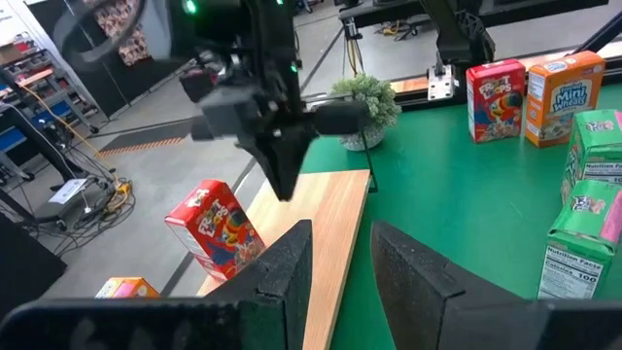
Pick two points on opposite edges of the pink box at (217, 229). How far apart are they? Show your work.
Actual span ~ 8.1 cm
Edges: (191, 252), (242, 208)
Span in the image = sqrt((242 - 191)**2 + (252 - 208)**2) = 67 px
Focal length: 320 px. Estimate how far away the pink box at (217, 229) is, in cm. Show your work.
Distance = focal length * actual span / span in the image = 320 * 8.1 / 67 = 38.7 cm
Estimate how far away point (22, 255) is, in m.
1.910
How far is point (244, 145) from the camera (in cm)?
31.9
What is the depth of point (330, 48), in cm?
425.6
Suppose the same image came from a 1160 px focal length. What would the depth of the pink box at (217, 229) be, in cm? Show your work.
Distance = focal length * actual span / span in the image = 1160 * 8.1 / 67 = 140.2 cm
